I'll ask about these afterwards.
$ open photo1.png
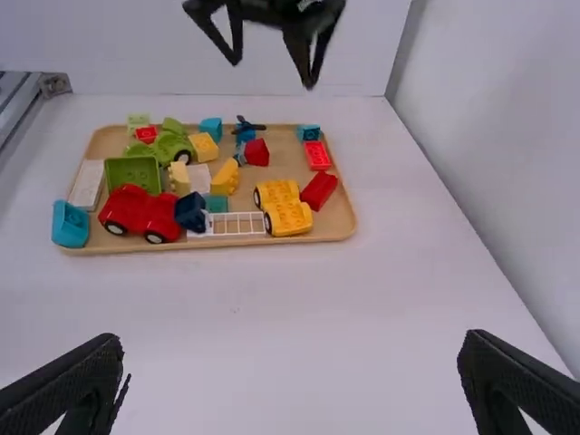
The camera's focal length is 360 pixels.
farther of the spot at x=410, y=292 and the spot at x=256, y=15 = the spot at x=410, y=292
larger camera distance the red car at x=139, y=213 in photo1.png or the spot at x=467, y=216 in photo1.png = the spot at x=467, y=216 in photo1.png
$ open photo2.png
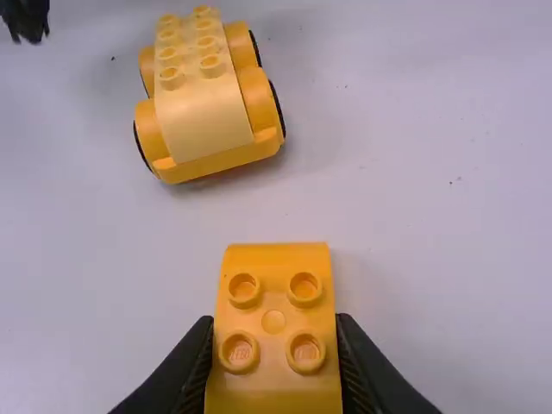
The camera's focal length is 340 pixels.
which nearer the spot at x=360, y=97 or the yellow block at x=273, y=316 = the yellow block at x=273, y=316
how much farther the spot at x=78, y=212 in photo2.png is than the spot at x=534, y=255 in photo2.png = 0.05 m
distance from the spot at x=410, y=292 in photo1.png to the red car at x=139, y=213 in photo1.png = 0.34 m
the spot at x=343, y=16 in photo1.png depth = 0.64 m
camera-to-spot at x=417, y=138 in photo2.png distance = 0.14 m
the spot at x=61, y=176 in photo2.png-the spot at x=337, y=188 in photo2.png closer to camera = the spot at x=337, y=188 in photo2.png
